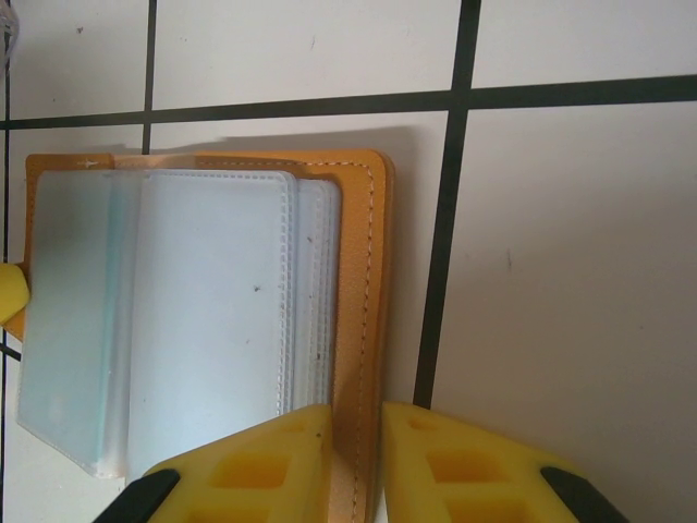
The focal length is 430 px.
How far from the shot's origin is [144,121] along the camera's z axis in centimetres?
13.4

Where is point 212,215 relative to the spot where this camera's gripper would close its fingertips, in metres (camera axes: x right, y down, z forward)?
(-0.034, -0.046, 0.009)

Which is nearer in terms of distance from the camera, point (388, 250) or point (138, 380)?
point (388, 250)

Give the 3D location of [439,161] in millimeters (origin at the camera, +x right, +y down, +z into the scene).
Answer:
(18, -21, 86)

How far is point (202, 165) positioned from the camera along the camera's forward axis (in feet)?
0.370

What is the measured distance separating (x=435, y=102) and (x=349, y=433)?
0.232 feet

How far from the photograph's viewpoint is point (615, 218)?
0.231ft

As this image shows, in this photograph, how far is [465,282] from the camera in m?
0.084

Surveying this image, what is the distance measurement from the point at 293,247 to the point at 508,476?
5.7 centimetres

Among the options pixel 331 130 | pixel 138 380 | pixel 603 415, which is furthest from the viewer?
pixel 138 380

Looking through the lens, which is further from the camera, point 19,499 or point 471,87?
point 19,499

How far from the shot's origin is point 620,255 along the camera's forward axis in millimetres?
70

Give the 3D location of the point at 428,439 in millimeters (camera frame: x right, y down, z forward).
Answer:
(14, 29, 73)

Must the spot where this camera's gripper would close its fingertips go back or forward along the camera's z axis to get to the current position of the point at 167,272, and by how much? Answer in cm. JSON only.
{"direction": "forward", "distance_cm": 1.9}

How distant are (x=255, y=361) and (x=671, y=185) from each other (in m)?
0.086

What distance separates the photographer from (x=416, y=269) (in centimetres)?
8.9

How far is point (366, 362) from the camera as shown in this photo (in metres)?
0.089

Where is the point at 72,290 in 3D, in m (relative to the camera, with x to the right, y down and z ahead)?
(-0.090, 0.008, 0.139)

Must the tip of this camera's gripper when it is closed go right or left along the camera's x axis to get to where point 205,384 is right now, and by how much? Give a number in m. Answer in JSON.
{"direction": "left", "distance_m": 0.038}

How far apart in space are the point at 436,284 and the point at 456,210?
0.050ft

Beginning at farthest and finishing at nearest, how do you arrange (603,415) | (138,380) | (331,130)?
(138,380) → (331,130) → (603,415)

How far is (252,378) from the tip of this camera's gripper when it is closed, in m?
0.026

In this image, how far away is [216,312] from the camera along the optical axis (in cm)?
10.3

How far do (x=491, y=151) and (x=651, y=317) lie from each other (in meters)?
0.039

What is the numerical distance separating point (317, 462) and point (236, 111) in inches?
3.49

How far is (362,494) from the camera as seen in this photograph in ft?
0.303
